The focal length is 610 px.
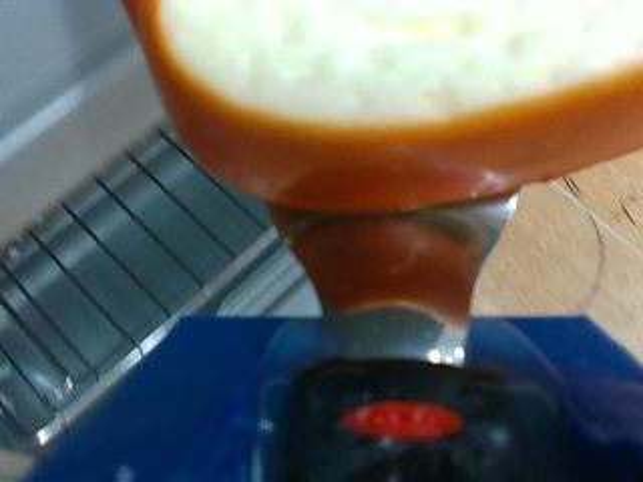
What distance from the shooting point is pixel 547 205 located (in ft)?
1.344

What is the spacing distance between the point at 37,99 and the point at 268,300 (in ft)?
0.546

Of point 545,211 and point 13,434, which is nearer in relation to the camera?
point 13,434

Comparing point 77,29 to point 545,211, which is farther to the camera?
point 545,211

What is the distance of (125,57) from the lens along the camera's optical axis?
167 mm

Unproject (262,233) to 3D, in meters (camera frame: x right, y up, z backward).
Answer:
(-0.030, 0.003, -0.266)

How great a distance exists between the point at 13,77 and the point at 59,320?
12.4 cm

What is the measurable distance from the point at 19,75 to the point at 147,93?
1.28 inches

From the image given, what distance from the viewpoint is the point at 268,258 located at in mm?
296

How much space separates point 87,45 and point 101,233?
0.119 meters

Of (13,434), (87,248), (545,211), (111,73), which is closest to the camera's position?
(111,73)

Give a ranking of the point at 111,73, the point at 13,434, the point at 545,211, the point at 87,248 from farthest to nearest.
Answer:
the point at 545,211 > the point at 87,248 > the point at 13,434 > the point at 111,73

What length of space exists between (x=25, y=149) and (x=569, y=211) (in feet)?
1.121

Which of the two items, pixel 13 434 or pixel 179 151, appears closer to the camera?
pixel 13 434

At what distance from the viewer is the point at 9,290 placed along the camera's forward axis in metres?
0.262

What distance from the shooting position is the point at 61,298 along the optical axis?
0.259m

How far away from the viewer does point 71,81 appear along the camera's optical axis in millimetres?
163

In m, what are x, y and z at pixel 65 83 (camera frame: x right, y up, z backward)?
(-0.070, 0.041, -0.163)

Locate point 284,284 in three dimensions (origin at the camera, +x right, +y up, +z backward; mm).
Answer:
(-24, -22, -308)

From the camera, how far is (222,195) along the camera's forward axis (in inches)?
10.76

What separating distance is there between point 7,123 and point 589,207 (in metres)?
0.356

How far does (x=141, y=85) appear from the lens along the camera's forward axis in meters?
0.172

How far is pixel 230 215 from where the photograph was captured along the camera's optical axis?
26.9 cm
